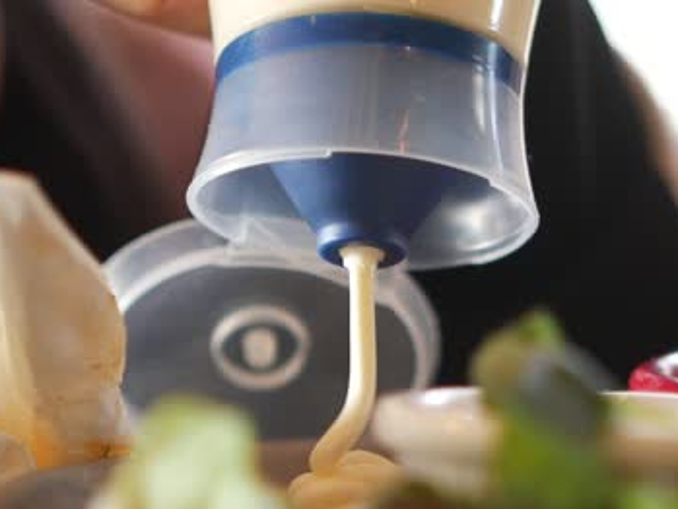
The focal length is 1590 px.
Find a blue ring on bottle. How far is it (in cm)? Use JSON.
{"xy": [372, 35], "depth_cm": 26.7}
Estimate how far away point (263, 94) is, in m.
0.275
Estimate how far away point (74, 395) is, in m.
0.277
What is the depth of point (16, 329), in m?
0.279
